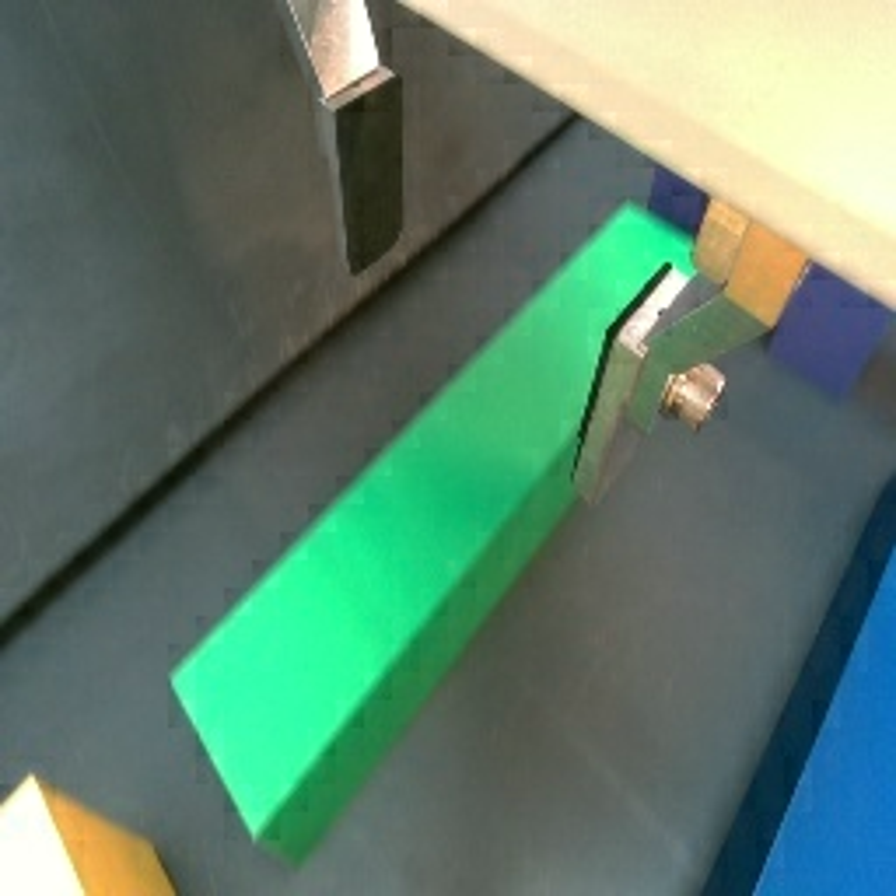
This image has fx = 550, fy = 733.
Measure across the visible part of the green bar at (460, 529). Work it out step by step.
Real span ~ 5.2 cm
Edges: (375, 464), (516, 572)
Apparent span = sqrt((516 - 375)**2 + (572 - 464)**2) = 178 px
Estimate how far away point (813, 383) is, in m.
0.21
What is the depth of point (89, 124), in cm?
18.2
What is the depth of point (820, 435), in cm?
20.4
